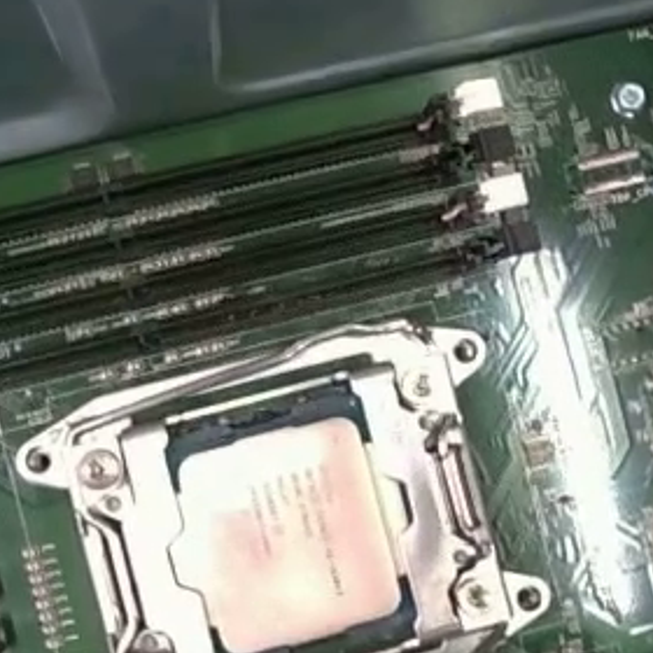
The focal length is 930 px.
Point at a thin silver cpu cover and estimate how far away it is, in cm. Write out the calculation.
Pixel: (281, 516)
Edge pixels: (94, 582), (475, 482)
Apparent size = sqrt((475 - 94)^2 + (582 - 482)^2) = 394 px
True size ≈ 8.3 cm
Depth = focal length * true size / apparent size = 930 * 8.3 / 394 = 19.6 cm
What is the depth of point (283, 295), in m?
0.198
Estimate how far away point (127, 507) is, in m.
0.193
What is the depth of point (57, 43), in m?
0.156
